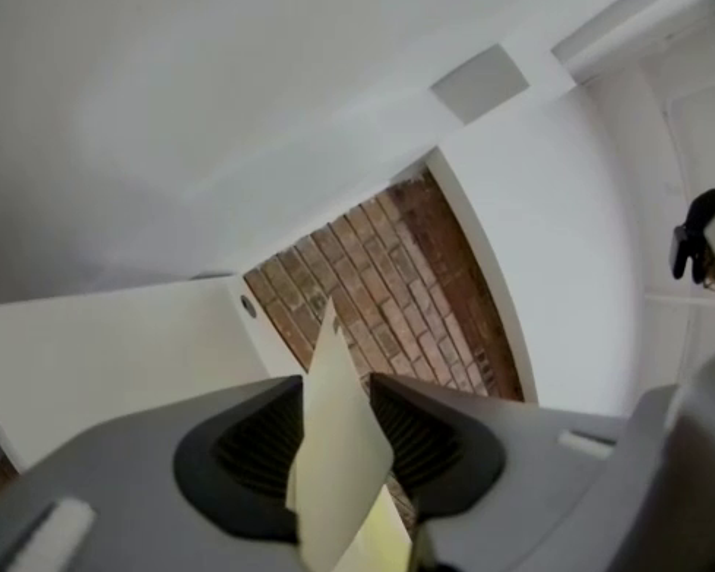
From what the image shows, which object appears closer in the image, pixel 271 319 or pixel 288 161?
pixel 288 161

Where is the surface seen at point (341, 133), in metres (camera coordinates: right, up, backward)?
(-0.029, 0.315, -0.395)

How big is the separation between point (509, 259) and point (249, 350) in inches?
29.11

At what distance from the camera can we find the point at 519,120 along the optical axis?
0.536 meters

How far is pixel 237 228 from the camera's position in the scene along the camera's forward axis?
0.389 meters

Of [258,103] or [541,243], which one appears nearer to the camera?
[258,103]

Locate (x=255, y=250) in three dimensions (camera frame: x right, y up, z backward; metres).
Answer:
(-0.255, 0.086, -0.509)

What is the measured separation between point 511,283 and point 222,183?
0.781 m

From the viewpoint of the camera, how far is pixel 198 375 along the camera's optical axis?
22.9cm

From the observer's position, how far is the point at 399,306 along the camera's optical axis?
0.701 metres

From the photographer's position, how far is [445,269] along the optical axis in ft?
2.384

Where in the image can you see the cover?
[338, 471]

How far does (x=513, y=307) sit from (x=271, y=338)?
2.410 feet

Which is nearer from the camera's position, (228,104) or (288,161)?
(228,104)

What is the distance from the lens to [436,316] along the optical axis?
734mm

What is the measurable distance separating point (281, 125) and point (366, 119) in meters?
0.218

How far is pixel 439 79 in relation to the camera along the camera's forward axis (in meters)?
0.423

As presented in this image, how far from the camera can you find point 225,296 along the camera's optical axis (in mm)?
428
